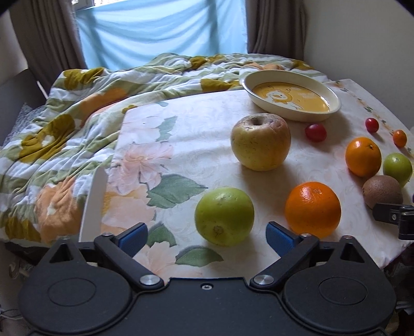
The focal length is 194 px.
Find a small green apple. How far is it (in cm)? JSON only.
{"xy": [224, 215], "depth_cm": 14.6}
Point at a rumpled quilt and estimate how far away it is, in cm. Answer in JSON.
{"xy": [77, 134], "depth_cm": 67.1}
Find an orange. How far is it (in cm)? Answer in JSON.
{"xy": [312, 208], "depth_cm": 14.6}
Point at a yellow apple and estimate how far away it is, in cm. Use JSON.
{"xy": [260, 142], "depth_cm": 18.4}
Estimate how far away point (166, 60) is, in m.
1.012
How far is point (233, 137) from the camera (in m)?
0.204
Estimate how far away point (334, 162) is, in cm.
22.5
